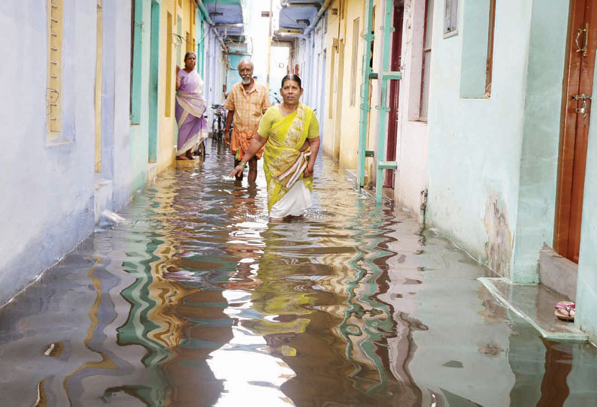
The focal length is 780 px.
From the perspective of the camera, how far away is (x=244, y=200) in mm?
9328

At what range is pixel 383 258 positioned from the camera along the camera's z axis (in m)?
5.95

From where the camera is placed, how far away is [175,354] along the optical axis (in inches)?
136

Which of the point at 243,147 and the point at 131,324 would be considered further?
the point at 243,147

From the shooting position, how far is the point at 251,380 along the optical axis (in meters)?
3.13

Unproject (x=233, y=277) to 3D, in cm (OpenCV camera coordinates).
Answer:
(-42, 48, 510)

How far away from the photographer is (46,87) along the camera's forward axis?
4938 millimetres

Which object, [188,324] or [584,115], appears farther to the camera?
[584,115]

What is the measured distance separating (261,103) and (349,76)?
17.0ft

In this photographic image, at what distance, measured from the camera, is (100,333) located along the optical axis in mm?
3740

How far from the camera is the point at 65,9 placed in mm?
5691

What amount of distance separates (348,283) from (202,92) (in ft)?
33.9

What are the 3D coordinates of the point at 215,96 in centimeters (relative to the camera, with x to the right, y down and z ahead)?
(-303, -391, 2850)

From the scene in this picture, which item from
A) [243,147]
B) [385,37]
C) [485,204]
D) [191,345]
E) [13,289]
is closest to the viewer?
[191,345]

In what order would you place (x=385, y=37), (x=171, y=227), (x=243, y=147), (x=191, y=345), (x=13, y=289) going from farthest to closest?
(x=243, y=147), (x=385, y=37), (x=171, y=227), (x=13, y=289), (x=191, y=345)

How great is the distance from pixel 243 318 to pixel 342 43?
45.3 feet

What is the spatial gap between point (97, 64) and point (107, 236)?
1.90 metres

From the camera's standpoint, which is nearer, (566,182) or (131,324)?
(131,324)

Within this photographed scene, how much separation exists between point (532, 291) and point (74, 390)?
297cm

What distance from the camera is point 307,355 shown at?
349 cm

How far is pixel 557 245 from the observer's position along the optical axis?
5.00m

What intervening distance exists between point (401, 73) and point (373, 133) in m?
2.53

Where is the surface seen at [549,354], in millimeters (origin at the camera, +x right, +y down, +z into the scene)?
(1153, 697, 3594)
